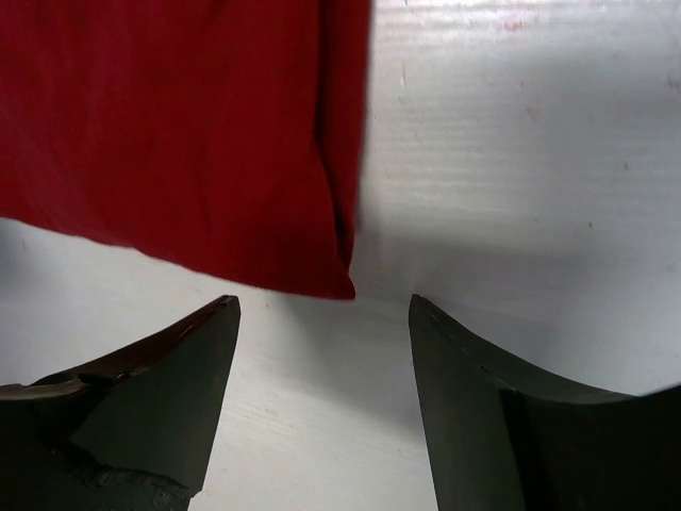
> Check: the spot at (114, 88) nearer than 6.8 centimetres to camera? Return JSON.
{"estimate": false}
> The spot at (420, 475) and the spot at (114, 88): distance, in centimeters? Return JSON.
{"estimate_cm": 19.7}
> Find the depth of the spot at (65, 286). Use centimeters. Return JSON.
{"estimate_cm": 23.6}
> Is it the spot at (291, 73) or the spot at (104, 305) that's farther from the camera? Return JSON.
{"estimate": "spot at (104, 305)"}
